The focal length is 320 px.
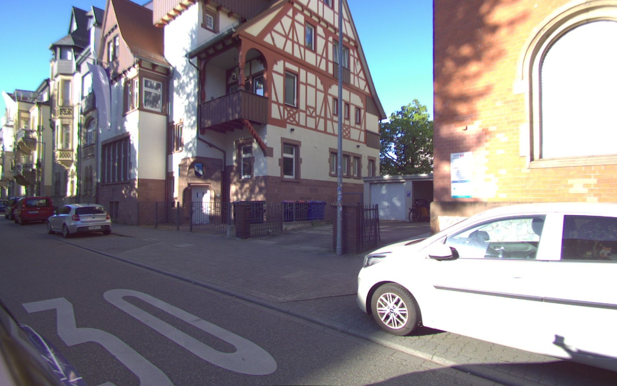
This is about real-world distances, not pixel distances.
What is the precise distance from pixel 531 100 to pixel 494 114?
2.01 feet

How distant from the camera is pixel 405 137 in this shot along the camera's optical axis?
3404cm

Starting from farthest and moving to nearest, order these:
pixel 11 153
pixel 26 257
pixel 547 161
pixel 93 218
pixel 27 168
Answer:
1. pixel 11 153
2. pixel 27 168
3. pixel 93 218
4. pixel 26 257
5. pixel 547 161

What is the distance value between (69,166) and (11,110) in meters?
31.8

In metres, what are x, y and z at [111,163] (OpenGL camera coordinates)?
(-12.78, 1.85, -21.26)

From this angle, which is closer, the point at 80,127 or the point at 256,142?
the point at 256,142

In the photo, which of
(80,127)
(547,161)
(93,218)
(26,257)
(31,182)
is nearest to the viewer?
(547,161)

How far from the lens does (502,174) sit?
20.3 ft

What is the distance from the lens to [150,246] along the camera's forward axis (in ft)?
35.6

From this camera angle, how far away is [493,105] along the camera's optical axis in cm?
629

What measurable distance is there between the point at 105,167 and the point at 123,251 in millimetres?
14631

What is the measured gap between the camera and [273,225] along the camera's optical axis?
13.3m

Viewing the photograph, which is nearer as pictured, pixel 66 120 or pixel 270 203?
pixel 270 203

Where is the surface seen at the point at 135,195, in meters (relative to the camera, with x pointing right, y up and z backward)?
(-9.40, -0.21, -17.93)

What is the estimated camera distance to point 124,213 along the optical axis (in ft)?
62.0

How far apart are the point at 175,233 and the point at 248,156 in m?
6.77

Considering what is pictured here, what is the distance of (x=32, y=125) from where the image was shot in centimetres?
3749

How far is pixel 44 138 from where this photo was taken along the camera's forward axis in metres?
35.5

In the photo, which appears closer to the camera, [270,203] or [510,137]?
[510,137]

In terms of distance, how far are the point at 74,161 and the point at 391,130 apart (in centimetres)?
3010

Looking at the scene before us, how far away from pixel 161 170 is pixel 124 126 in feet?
11.6

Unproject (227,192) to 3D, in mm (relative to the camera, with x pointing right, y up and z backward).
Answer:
(-4294, -18, -18082)

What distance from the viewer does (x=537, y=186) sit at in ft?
19.1
